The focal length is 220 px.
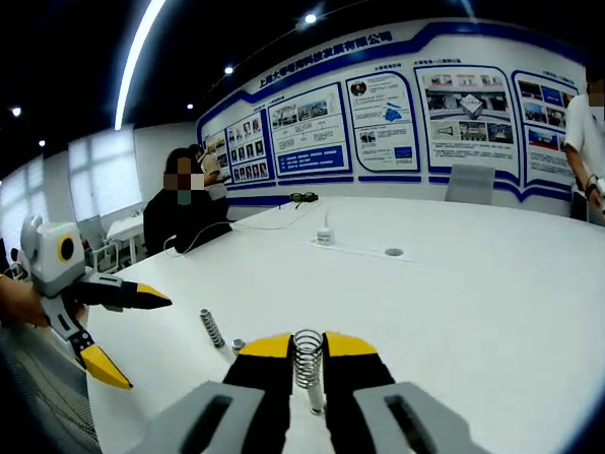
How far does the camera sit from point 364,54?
5.342ft

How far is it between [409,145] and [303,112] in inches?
53.29

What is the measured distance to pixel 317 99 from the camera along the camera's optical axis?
2195mm

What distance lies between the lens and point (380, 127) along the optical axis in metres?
1.882

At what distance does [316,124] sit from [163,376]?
8.516 feet

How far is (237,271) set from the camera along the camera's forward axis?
1.458 ft

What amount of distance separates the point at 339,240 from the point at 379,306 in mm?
276

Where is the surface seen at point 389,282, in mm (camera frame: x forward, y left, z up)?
(324, -143, -92)

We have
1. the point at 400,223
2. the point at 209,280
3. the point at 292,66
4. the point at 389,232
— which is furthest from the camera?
the point at 292,66

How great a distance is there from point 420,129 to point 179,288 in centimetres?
212.3

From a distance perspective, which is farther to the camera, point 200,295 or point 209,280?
point 209,280

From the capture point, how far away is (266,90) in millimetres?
2610

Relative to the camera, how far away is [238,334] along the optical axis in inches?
10.07

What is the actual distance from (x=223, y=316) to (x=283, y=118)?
2.796m

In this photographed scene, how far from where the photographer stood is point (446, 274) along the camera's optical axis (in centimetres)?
30.7

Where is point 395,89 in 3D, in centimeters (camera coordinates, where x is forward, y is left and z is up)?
(162.0, -88.6, 134.3)

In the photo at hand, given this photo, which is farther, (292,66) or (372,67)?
(292,66)

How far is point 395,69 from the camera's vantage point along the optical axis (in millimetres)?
1524

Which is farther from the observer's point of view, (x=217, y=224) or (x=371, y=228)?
(x=217, y=224)

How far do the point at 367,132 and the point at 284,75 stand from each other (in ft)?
4.710

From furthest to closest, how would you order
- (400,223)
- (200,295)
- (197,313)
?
1. (400,223)
2. (200,295)
3. (197,313)

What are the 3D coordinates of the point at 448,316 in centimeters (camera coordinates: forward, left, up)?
(21.6, -19.2, -11.7)

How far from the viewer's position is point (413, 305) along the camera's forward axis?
259mm
